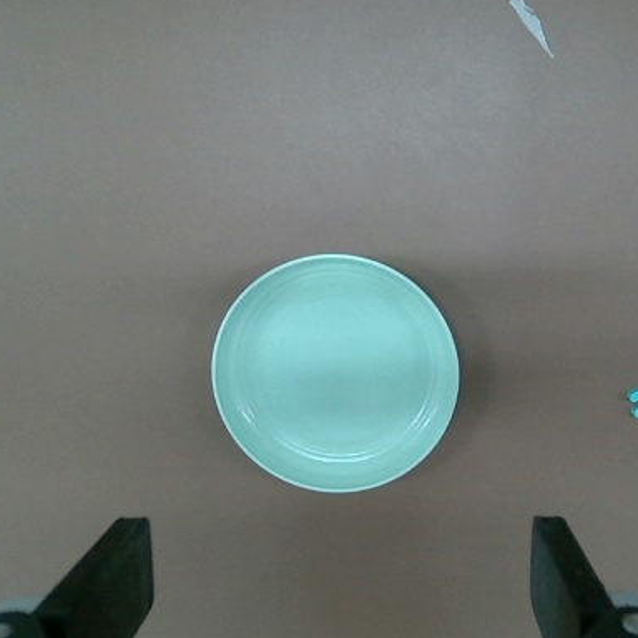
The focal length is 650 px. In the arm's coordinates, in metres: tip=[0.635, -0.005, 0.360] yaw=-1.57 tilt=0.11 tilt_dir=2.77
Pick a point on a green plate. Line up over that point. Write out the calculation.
Green plate: at (336, 368)
Spot straight below the gripper: (389, 281)
Gap right in the picture ≈ -0.046 m
Gap up in the picture ≈ -0.074 m
Picture right, in the arm's axes = (cos(yaw), sin(yaw)) = (cos(-1.57), sin(-1.57)) = (0.001, -1.000)
Picture up, in the arm's axes = (-sin(yaw), cos(yaw)) = (1.000, 0.001)
Move = gap right × picture right + gap up × picture up = -0.046 × (0.001, -1.000) + (-0.074) × (1.000, 0.001) = (-0.074, 0.046) m
Goal = tip + move = (0.635, -0.005) + (-0.074, 0.046) = (0.561, 0.041) m
Length of the move = √((-0.074)² + 0.046²) = 0.087 m
Already lined up (within 0.02 m)? 0.087 ≥ 0.02, so no
